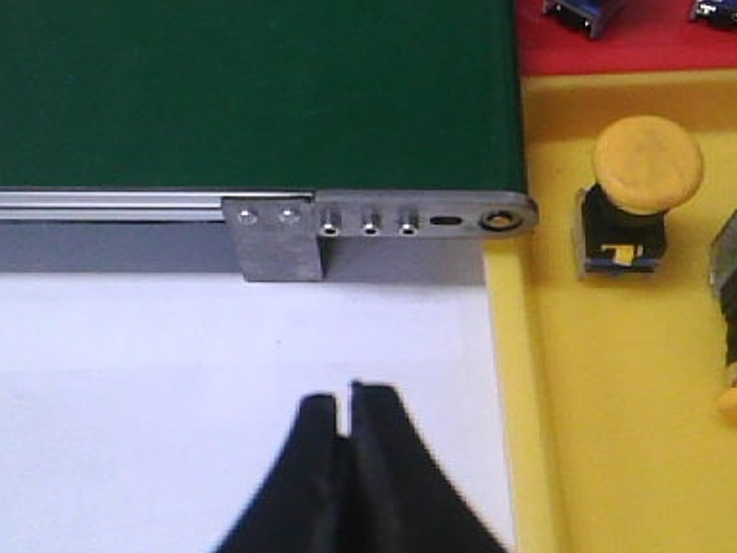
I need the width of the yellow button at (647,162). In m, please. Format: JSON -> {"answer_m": 0.036}
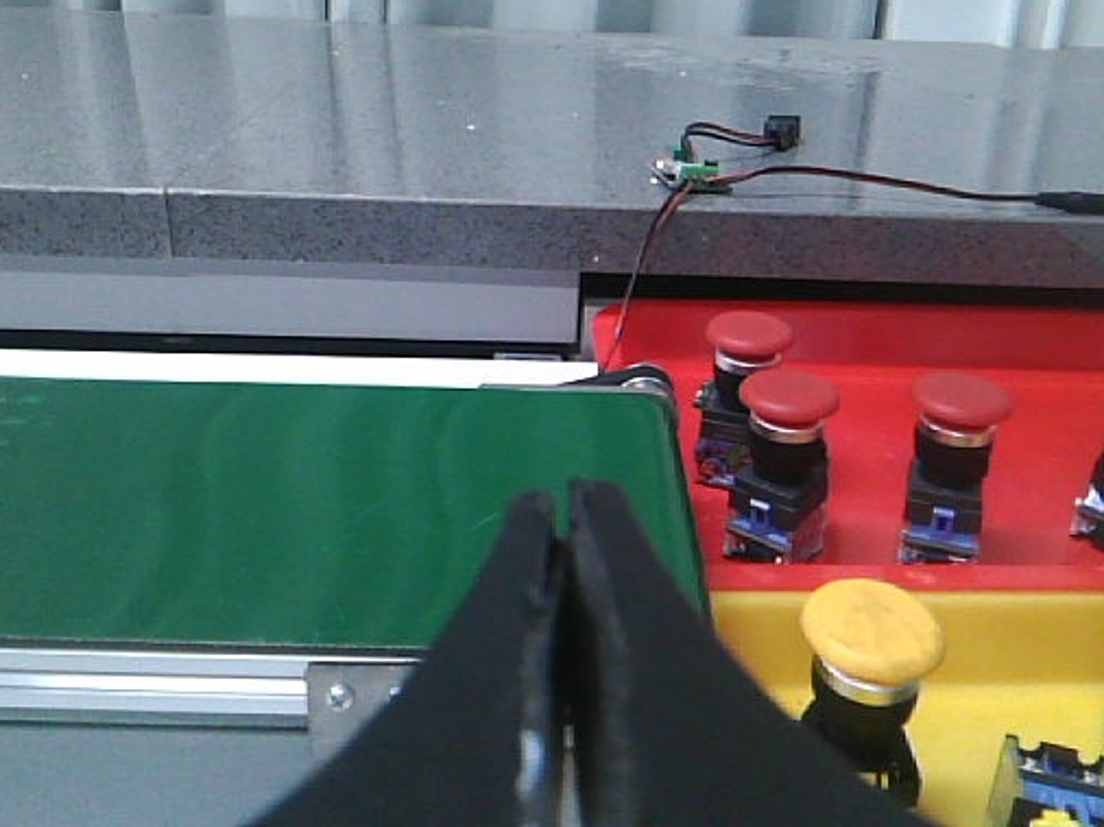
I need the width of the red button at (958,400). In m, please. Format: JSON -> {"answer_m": 0.035}
